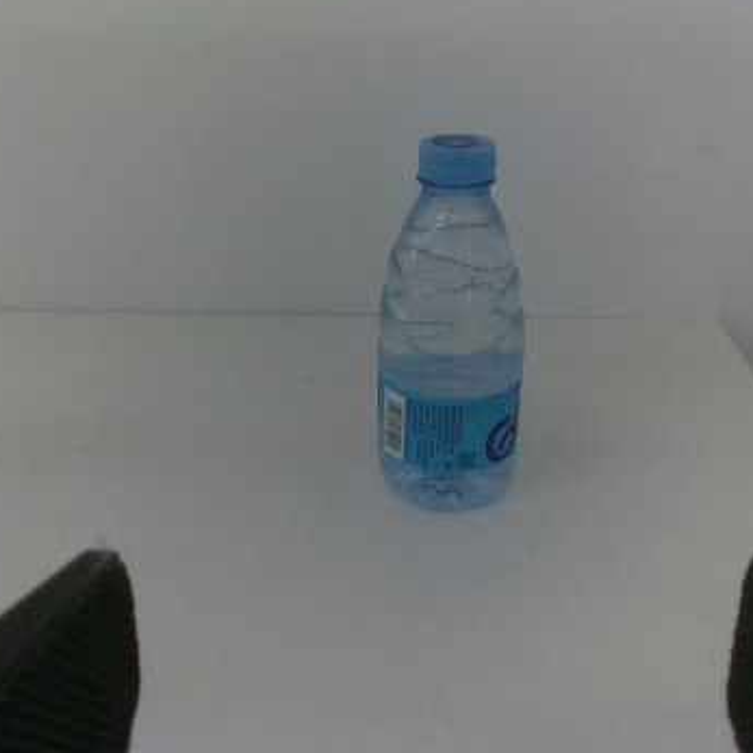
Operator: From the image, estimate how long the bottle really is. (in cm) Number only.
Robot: 16.5
